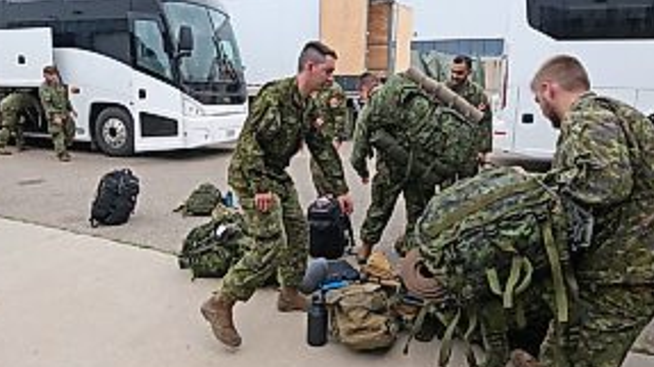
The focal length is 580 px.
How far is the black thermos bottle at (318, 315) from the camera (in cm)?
321.5
